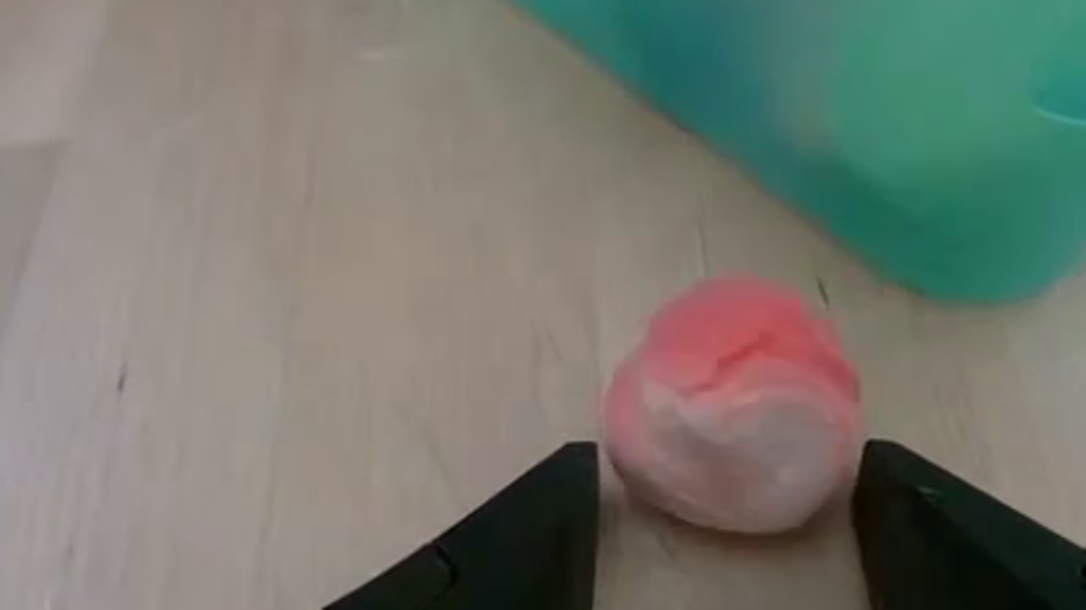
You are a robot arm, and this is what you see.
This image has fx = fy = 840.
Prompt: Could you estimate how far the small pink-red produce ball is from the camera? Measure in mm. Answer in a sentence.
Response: The camera is 97mm from the small pink-red produce ball.

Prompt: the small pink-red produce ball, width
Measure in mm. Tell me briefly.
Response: 31mm or so.

